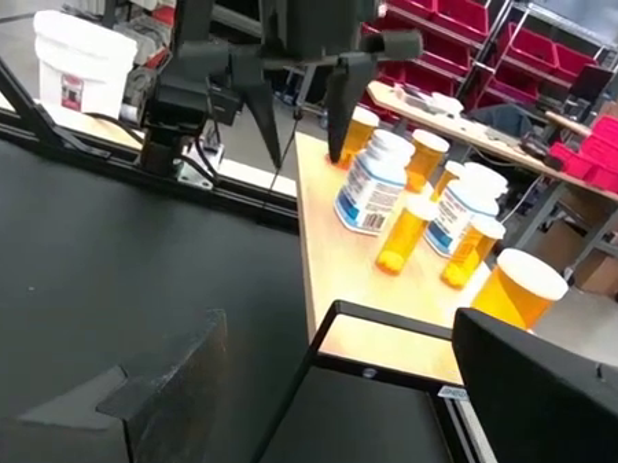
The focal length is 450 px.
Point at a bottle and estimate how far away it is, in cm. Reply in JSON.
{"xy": [374, 184], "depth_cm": 37.6}
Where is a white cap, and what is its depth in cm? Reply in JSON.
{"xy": [530, 272], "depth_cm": 29.2}
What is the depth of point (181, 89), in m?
0.57
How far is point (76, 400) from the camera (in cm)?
6.2
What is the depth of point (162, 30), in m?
2.72
